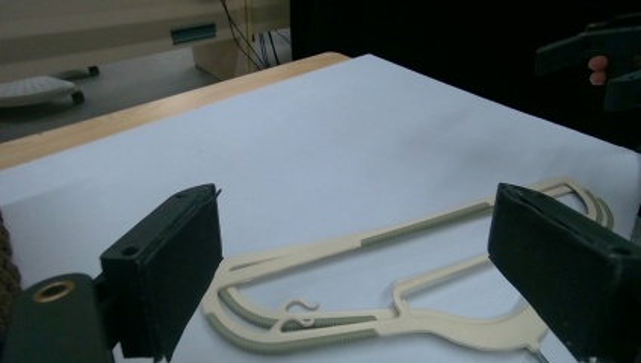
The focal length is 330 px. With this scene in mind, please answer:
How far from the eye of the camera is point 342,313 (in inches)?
9.63

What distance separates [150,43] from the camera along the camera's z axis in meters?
1.341

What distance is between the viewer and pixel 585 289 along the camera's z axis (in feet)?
0.212

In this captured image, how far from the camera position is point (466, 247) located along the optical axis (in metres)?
0.305

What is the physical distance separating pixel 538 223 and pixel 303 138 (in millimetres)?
363

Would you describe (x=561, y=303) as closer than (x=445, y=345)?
Yes

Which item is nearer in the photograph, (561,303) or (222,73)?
(561,303)

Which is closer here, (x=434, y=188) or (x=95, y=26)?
(x=434, y=188)

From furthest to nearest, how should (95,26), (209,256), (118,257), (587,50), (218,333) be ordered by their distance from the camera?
(95,26) → (587,50) → (218,333) → (209,256) → (118,257)

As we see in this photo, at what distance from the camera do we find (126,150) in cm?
37.9

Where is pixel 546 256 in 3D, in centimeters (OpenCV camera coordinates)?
(5.2, 1.7, 7.5)

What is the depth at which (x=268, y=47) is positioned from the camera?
6.259ft

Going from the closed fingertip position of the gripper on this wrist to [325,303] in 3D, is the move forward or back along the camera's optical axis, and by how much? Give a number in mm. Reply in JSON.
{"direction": "forward", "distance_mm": 138}

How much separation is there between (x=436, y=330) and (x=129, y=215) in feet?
0.926

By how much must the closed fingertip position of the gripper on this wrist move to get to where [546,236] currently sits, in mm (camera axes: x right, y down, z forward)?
(42, 5, -39)

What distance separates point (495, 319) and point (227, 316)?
7.92 inches

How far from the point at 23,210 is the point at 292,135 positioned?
0.283m

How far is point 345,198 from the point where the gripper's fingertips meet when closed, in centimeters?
23.1

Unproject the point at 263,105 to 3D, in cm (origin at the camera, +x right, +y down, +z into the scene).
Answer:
(-8.5, -11.3, 48.7)

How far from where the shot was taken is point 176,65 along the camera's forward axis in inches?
80.69

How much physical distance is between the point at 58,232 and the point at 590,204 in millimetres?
530

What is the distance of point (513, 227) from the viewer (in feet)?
0.280

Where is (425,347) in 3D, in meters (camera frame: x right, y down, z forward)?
(0.074, 0.117, 0.231)

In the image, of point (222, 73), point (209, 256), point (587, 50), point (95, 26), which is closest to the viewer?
point (209, 256)

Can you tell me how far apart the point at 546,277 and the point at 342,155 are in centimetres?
33.3

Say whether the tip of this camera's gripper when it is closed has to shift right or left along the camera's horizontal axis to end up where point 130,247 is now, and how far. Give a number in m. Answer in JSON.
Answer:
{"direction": "left", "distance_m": 0.047}

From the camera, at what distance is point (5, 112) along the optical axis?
4.947 feet
